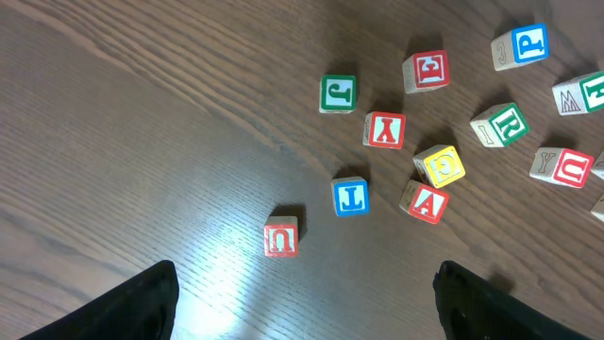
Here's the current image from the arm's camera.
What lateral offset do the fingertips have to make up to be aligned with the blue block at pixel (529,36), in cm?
19.4 cm right
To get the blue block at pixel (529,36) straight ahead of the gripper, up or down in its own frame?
Up
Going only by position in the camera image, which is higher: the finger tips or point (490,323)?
The finger tips
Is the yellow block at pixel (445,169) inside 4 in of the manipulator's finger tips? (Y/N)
N
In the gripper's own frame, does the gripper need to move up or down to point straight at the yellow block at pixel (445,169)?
Down
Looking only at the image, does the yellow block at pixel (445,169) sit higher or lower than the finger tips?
Higher
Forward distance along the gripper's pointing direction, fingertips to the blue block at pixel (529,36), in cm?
About 21.5 cm
